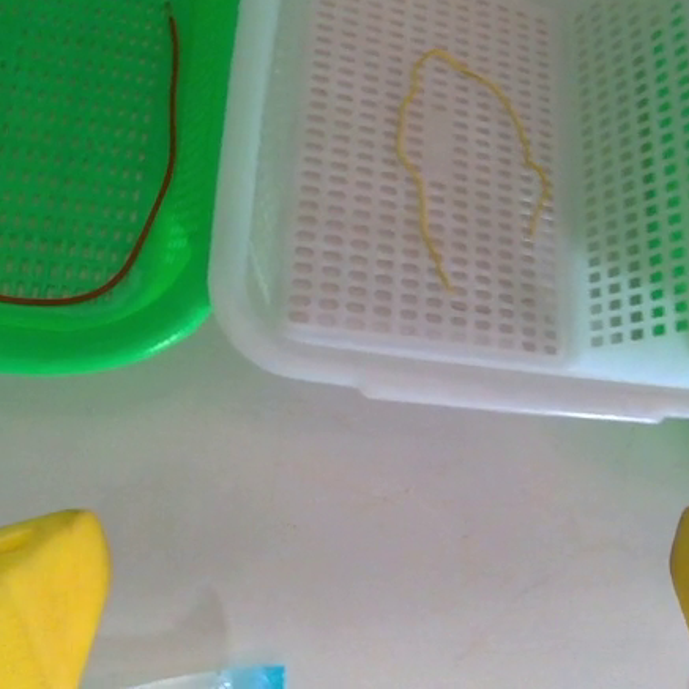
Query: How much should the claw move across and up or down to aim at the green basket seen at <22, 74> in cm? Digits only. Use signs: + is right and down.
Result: [-19.1, -4.3]
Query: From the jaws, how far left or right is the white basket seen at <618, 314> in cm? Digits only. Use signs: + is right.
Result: 13.8
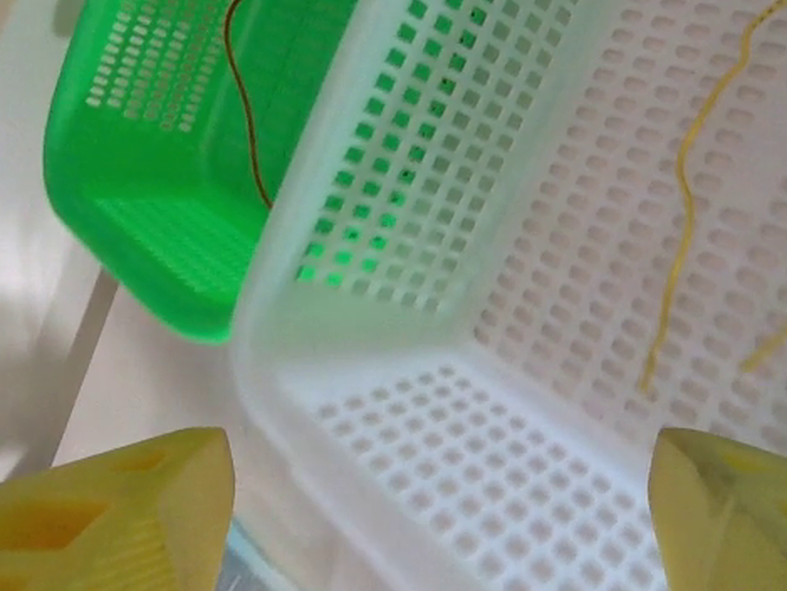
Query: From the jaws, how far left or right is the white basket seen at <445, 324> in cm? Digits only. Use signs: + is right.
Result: 0.3
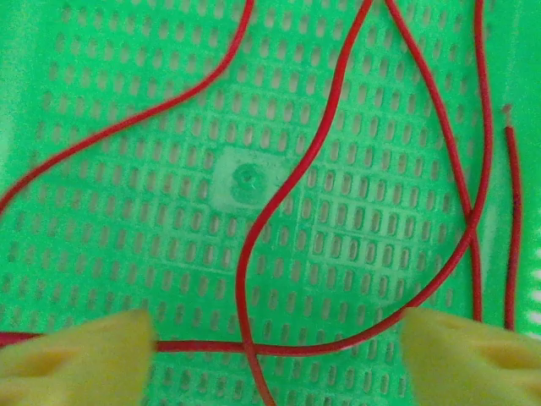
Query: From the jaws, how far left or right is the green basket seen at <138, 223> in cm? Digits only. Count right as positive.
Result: -5.1
